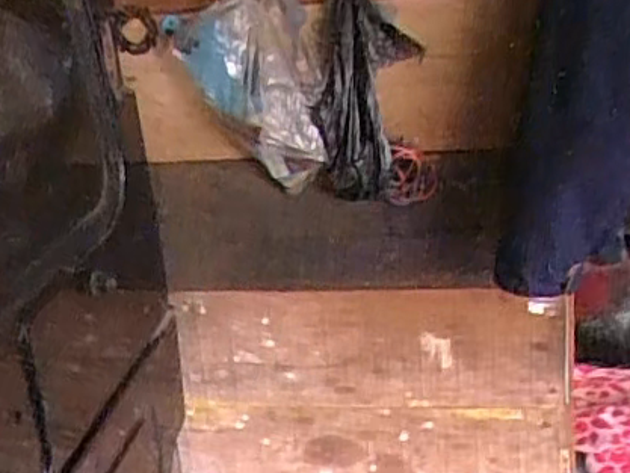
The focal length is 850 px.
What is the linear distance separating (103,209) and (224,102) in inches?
7.92

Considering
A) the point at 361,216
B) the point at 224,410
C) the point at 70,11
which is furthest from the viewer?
the point at 224,410

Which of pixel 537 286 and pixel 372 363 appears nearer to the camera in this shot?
pixel 537 286

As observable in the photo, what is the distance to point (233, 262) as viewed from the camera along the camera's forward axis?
3.872 ft

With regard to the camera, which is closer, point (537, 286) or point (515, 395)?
point (537, 286)

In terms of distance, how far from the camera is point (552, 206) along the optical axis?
0.921 meters

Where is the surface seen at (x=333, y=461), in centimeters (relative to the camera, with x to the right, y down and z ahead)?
(2.6, 31.9, 121.2)

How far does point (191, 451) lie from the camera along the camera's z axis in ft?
4.073

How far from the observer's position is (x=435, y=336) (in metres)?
1.110

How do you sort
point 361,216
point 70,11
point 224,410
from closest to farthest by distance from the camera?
point 70,11 → point 361,216 → point 224,410

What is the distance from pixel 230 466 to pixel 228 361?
0.580 feet

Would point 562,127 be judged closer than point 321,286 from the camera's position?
Yes

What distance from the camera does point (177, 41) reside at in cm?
99.6

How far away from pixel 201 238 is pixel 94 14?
13.61 inches

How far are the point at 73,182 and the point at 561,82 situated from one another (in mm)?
593

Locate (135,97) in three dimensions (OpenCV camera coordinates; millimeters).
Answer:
(-222, -171, 1043)

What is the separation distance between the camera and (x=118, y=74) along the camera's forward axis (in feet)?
3.283

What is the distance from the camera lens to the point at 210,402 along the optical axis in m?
1.207

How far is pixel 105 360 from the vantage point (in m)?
1.182

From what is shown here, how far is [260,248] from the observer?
1.161m

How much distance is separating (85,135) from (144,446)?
18.60 inches

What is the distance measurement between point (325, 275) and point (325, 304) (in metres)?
0.050

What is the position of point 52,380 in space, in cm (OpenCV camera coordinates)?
(-36.8, 20.1, 118.8)
